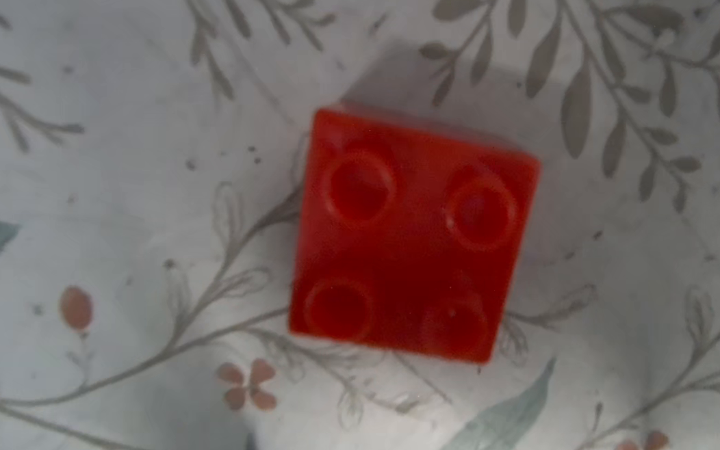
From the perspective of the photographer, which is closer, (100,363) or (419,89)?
(419,89)

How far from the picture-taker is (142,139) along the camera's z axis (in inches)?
3.39

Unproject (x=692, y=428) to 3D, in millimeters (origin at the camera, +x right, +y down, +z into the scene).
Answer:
(74, 43, 90)

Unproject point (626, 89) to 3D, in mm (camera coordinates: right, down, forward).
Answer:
(47, -22, 74)

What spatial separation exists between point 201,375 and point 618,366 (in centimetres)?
8.5

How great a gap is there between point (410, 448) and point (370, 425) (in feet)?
0.03

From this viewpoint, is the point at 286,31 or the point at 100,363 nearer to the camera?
the point at 286,31

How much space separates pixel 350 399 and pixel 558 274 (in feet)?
0.16

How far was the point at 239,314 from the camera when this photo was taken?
9.3 centimetres

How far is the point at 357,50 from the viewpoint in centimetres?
7.8

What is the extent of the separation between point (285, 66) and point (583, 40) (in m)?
0.05

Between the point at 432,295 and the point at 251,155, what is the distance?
40 mm

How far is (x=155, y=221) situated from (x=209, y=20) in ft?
0.11

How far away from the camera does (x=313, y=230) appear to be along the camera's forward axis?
6.5 centimetres

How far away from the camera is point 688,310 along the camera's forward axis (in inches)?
3.27

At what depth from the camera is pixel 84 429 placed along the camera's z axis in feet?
0.34

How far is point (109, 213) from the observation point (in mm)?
90

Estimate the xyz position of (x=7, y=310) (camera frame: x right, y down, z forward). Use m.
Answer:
(-0.062, 0.015, 0.098)

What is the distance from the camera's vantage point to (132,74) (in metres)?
0.08

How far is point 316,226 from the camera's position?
0.214ft

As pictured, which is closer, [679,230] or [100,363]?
[679,230]
